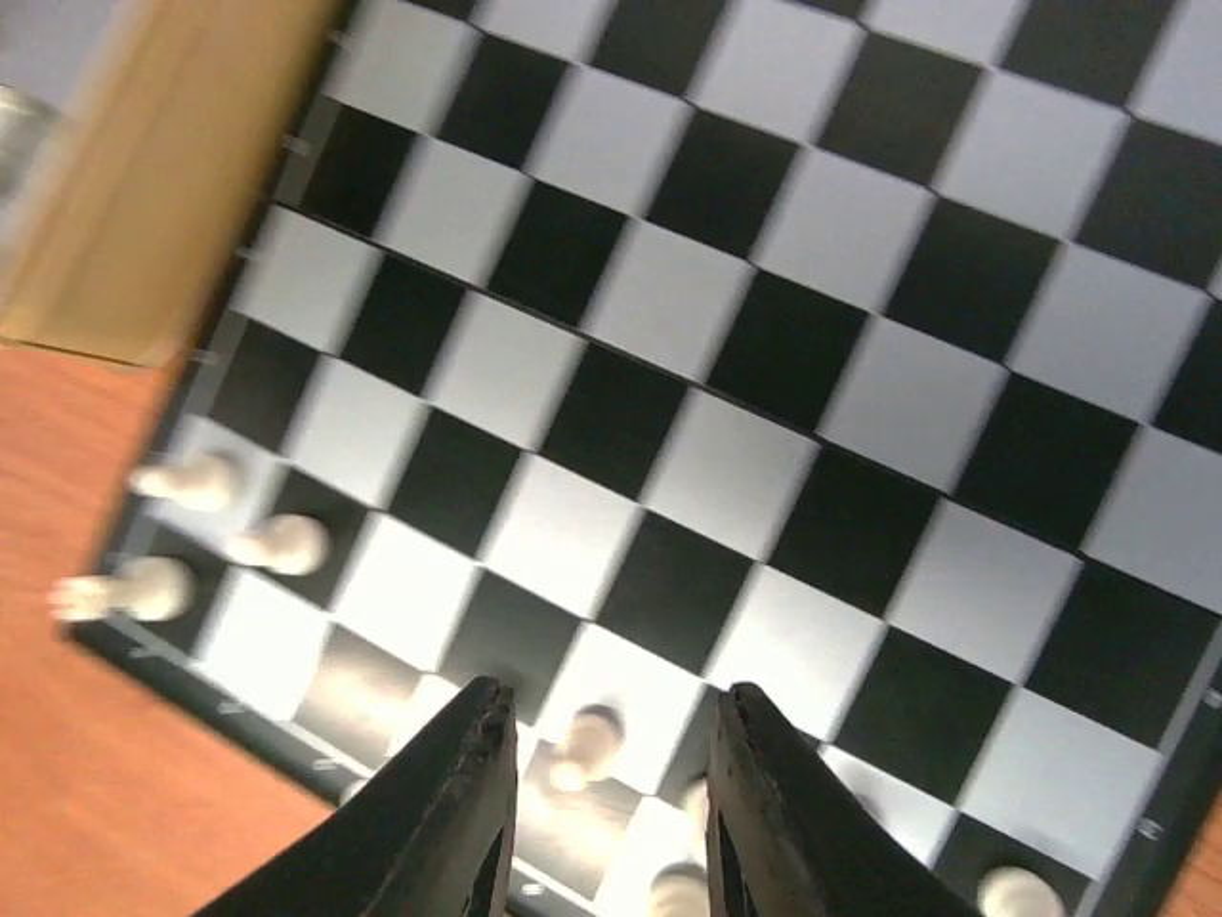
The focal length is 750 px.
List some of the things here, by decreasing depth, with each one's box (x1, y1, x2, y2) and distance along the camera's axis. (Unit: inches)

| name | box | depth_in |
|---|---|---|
| white chess piece | [128, 453, 241, 512] | 7.8 |
| white chess piece | [50, 558, 193, 623] | 7.8 |
| wooden box | [0, 0, 342, 367] | 7.6 |
| white chess piece | [227, 514, 330, 577] | 7.6 |
| black and white chessboard | [76, 0, 1222, 917] | 7.4 |
| white chess piece | [550, 707, 624, 793] | 7.0 |
| white chess piece | [682, 778, 708, 852] | 6.9 |

